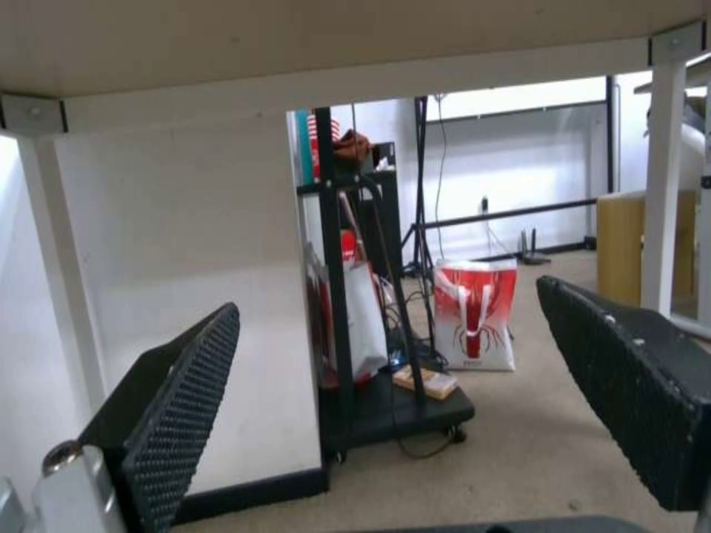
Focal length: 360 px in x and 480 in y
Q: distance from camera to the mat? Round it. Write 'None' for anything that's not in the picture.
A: None
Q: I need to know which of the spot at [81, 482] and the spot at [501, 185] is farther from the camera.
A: The farther one is the spot at [501, 185].
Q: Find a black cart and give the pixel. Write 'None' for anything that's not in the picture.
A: [384, 400]
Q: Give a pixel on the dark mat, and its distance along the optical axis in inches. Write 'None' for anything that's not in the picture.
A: None
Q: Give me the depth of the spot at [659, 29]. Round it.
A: About 28 in.
